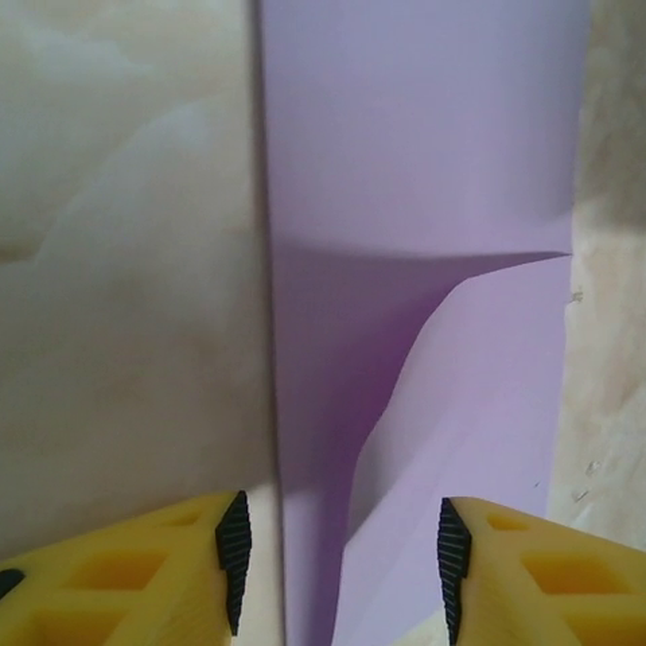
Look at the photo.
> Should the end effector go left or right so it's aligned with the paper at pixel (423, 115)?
right
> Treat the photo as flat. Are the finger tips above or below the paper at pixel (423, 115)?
below
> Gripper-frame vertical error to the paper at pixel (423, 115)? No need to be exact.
up by 64 mm
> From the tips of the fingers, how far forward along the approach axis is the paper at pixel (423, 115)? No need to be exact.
47 mm
